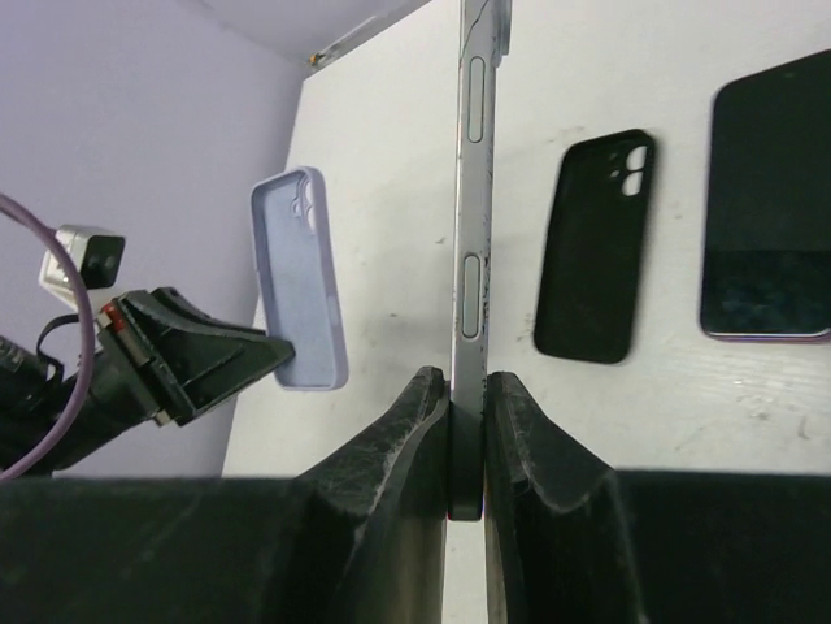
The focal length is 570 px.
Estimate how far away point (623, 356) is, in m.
0.342
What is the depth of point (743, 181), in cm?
30.2
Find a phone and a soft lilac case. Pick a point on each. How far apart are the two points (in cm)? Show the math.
Phone: at (770, 298), depth ≈ 28.0 cm
Soft lilac case: at (292, 246), depth ≈ 39.6 cm
Gap in the image plane ≈ 27.9 cm
Depth gap = 39.6 - 28.0 = 11.6 cm
Total distance = sqrt(gap in the image plane^2 + depth gap^2) = sqrt(27.9^2 + 11.6^2) = 30.2 cm
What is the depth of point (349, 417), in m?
0.580
